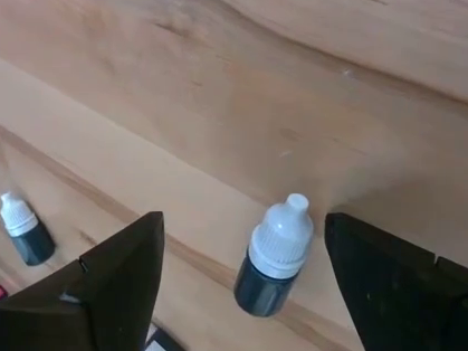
from the fingertips to the small bottle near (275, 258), what's the x, y, z offset in inches? axes are x forward, y left, z up.
(0.0, -0.2, -0.3)

